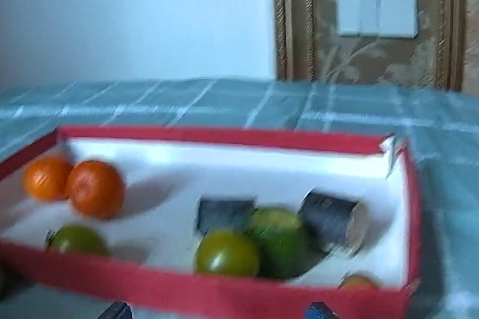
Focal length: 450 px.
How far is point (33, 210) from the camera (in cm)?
33.1
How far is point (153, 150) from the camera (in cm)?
39.1
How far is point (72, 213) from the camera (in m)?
0.325
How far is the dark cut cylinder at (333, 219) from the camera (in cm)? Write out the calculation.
True span ~ 3.2 cm
Edges: (325, 251), (339, 197)
Apparent span = sqrt((339 - 325)**2 + (251 - 197)**2) = 56 px
Distance from the camera = focal length * true span / apparent span = 450 * 3.2 / 56 = 25.7 cm
